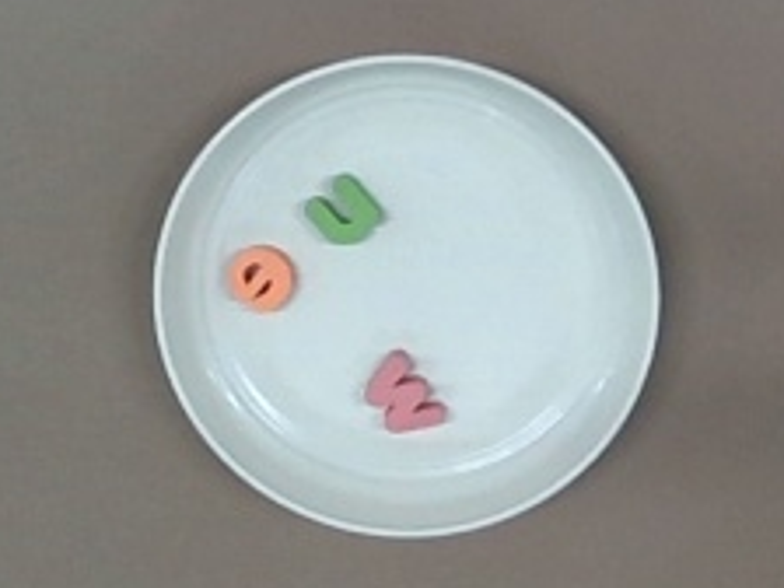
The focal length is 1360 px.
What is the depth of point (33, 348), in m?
0.561
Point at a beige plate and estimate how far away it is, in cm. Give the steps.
Position in the image: (523, 250)
Edges: (152, 297), (659, 297)
Span in pixels = 659 - 152 = 507 px
Real span ≈ 20.0 cm
Distance = focal length · real span / span in pixels = 1360 · 20.0 / 507 = 53.6 cm
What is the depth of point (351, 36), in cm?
53.5
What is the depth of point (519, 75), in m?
0.539
